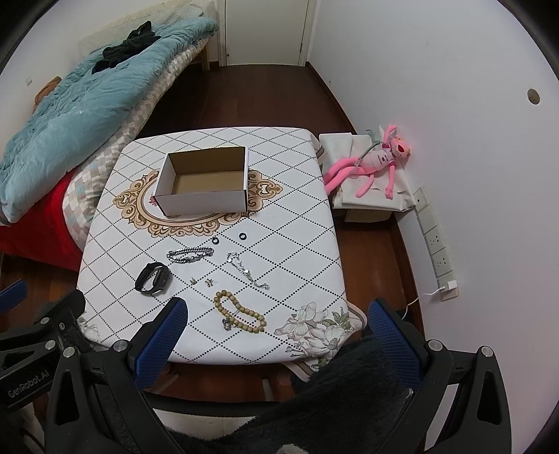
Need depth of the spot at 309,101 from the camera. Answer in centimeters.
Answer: 144.1 cm.
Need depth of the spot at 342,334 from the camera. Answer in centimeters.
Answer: 33.9 cm.
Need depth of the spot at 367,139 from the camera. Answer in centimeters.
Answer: 90.3 cm.
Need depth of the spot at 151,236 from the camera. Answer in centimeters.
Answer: 38.7 cm.
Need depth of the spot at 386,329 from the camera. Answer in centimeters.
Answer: 8.7 cm.
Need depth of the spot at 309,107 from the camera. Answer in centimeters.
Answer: 139.6 cm.
